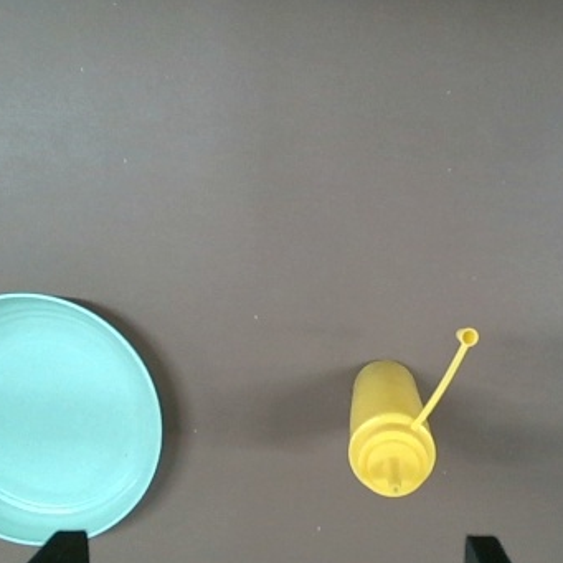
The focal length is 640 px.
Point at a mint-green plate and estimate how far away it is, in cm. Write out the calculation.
Position in the image: (35, 420)
Edge pixels: (33, 294), (33, 544)
Size in the image = 544 - 294 = 250 px
Real size ~ 19.6 cm
Depth = focal length * real size / size in the image = 640 * 19.6 / 250 = 50.2 cm
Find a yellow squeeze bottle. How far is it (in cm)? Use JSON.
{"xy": [392, 444], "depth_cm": 34.1}
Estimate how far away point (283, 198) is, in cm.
47.0
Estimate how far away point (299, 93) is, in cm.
45.8
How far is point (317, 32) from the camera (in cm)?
45.2
